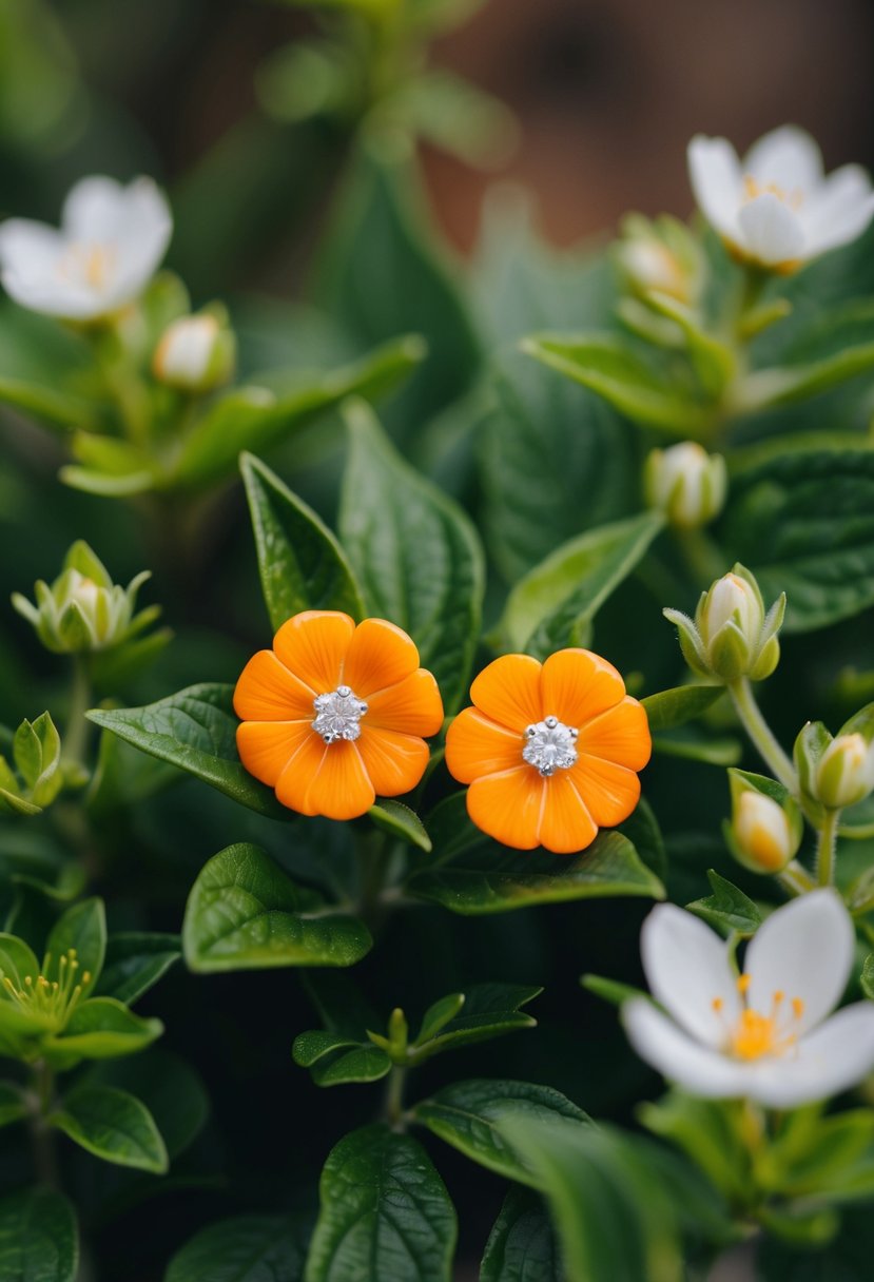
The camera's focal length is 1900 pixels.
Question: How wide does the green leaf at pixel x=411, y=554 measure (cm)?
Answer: Best guess: 0.8 cm.

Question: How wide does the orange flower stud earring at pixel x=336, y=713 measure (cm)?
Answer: Best guess: 1.3 cm.

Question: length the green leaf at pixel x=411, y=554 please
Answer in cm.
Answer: I'd guess 2.1 cm.

